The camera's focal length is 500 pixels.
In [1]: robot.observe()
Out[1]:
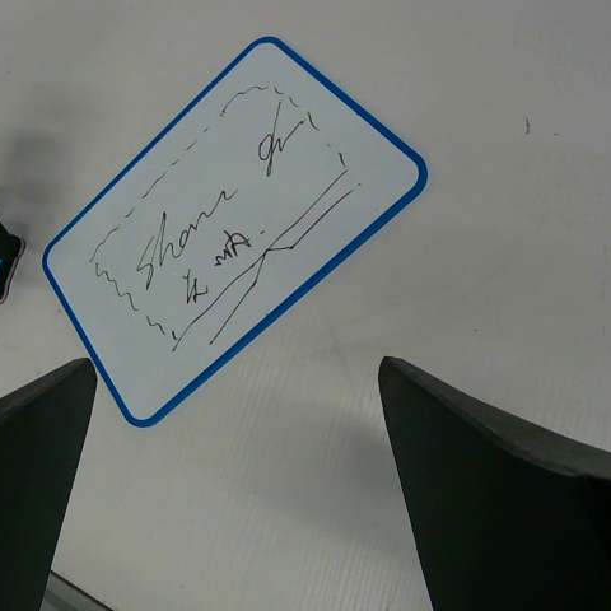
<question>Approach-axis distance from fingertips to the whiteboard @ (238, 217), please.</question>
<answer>23.0cm</answer>
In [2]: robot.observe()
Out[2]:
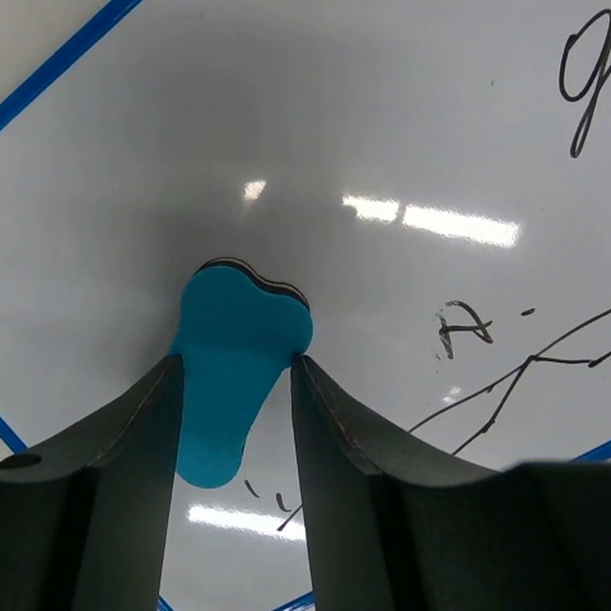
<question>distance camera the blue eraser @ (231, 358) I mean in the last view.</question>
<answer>14.4cm</answer>
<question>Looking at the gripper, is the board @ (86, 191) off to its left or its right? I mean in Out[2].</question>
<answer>left</answer>
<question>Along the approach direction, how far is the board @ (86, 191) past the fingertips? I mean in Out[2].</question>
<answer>5.2cm</answer>
